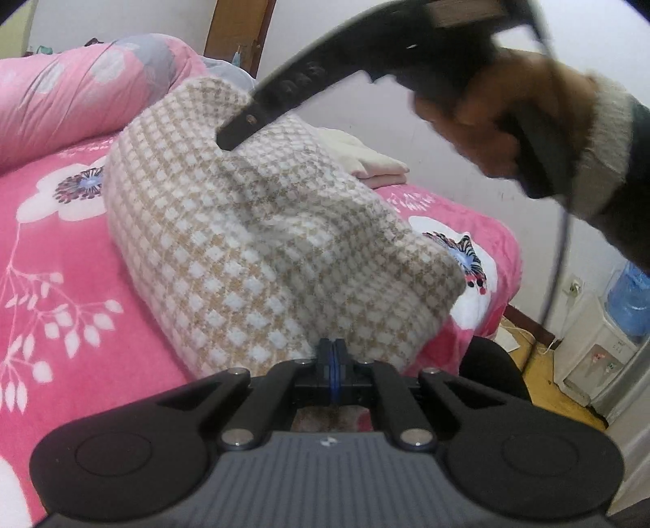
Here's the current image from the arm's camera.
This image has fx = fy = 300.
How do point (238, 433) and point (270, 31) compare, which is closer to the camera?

Point (238, 433)

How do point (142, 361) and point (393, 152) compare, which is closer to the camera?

Point (142, 361)

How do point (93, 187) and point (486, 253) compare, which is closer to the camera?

Point (93, 187)

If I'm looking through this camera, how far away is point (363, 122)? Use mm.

1468 mm

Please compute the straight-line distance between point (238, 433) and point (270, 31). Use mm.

2369 mm

